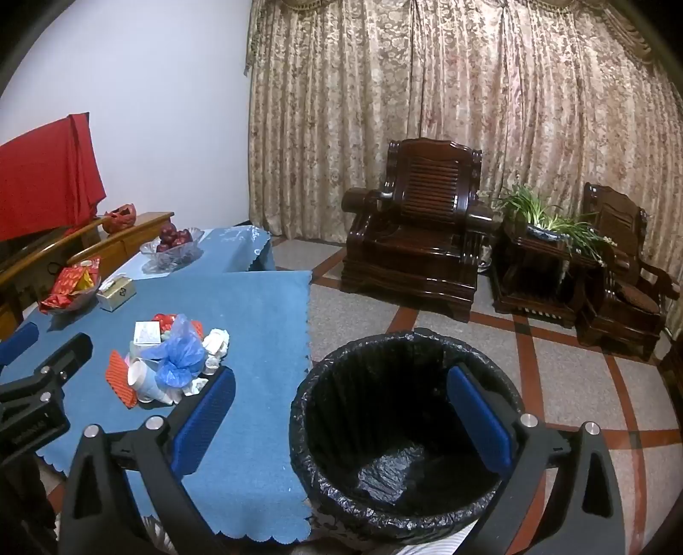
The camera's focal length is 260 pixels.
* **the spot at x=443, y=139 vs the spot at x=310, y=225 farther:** the spot at x=310, y=225
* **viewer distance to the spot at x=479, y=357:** 0.40 metres
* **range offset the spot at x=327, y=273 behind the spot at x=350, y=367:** 1.49 metres
